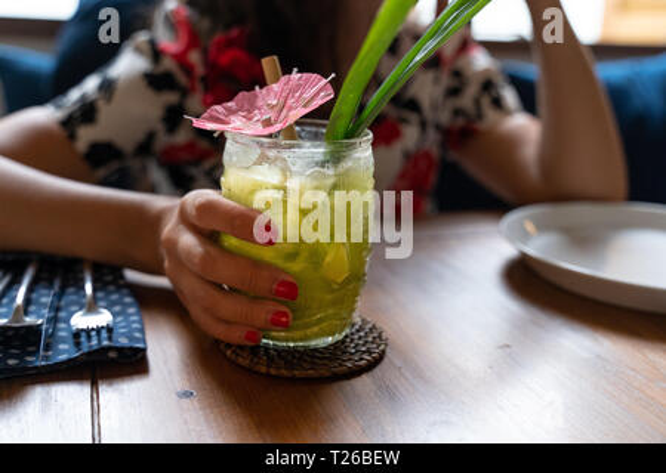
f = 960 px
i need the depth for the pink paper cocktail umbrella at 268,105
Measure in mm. 552 mm
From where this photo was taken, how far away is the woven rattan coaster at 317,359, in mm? 589 mm
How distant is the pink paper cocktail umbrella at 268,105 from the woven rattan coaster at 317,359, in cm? 15.7 cm
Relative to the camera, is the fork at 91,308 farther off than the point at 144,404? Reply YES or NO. YES
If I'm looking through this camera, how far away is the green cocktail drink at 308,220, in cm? 55.7 cm
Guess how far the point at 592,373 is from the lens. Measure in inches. 23.7 in
